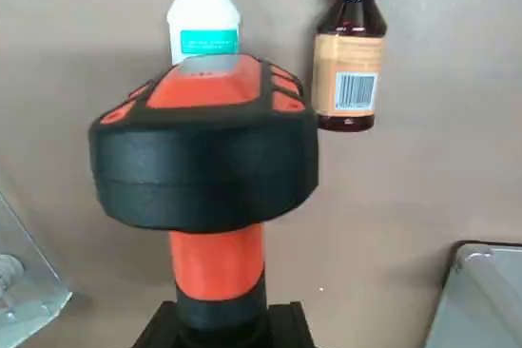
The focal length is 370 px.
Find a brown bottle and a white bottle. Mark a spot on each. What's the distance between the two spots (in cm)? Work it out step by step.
Brown bottle: pixel (350, 67), depth ≈ 22.2 cm
White bottle: pixel (203, 22), depth ≈ 21.6 cm
Difference across the image ≈ 9.2 cm
Depth difference = 22.2 − 21.6 = 0.6 cm
Distance = √(difference across the image² + depth difference²) = √(9.2² + 0.6²) = 9.2 cm
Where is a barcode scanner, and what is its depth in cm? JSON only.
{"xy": [204, 158], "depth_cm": 7.5}
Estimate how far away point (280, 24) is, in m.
0.25
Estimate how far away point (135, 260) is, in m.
0.35
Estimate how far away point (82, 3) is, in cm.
25.2
